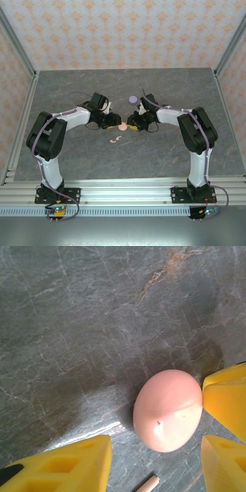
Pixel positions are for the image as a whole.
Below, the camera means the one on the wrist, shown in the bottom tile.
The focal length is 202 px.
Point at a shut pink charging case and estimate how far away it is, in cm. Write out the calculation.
Location: (167, 410)
Edge pixels: (149, 447), (186, 372)
Size in pixels = √((186 − 149)² + (447 − 372)²) = 84 px
Actual size ≈ 5.0 cm
Depth = focal length × actual size / size in pixels = 202 × 5.0 / 84 = 12.0 cm
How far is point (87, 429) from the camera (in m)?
0.106
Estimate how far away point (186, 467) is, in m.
0.164
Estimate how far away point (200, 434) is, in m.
0.167
